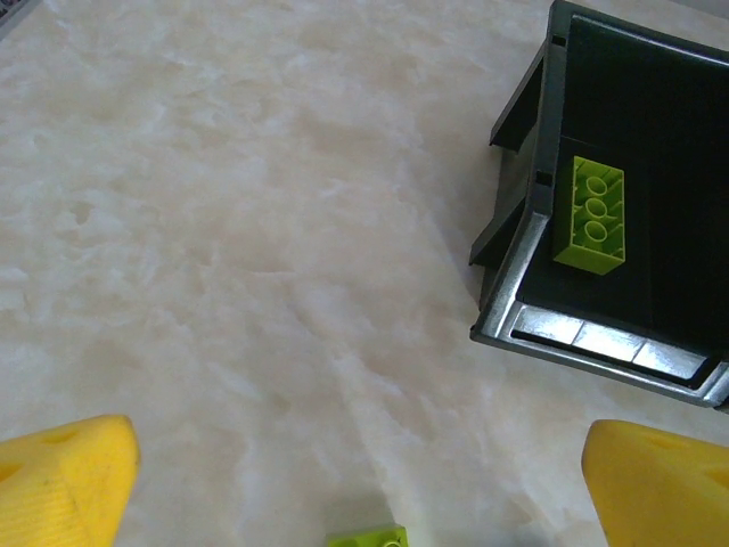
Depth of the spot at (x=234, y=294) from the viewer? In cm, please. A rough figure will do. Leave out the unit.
23
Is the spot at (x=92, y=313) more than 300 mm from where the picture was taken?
no
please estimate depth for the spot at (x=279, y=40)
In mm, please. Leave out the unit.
309
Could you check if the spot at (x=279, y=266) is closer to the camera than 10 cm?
no
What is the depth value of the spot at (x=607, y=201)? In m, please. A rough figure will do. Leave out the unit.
0.26
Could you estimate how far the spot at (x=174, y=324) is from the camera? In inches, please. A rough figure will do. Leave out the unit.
9
